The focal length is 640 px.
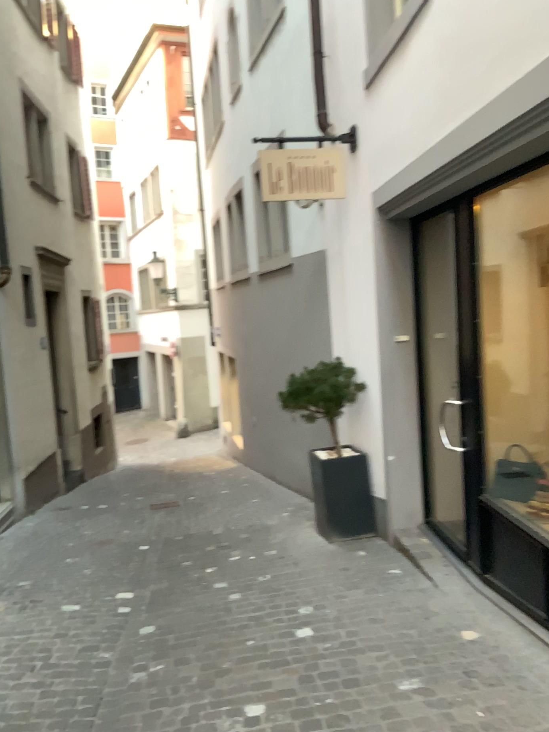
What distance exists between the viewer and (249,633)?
340 centimetres

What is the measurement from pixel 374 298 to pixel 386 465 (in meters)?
1.27

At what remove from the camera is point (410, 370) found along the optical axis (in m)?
4.82

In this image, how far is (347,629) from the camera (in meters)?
3.30

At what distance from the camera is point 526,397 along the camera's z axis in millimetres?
3712

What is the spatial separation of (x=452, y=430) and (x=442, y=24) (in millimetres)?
2661

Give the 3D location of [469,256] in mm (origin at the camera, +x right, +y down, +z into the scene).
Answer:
(1120, -626, 3660)

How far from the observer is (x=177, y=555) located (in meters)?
5.00

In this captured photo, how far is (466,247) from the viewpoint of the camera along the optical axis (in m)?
3.70

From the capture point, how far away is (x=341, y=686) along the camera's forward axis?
2.72 meters

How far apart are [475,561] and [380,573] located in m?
0.61

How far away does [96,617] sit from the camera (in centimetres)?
377

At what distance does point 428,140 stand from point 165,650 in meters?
3.20

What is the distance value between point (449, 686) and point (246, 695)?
0.85 meters

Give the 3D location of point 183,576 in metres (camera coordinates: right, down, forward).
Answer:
(-0.63, 1.46, 4.48)

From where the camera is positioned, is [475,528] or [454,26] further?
[475,528]

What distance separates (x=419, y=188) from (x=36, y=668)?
11.5 feet

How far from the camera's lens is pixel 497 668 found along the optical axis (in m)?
2.75

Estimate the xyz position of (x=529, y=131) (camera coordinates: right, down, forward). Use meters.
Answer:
(1.13, -1.04, 2.82)
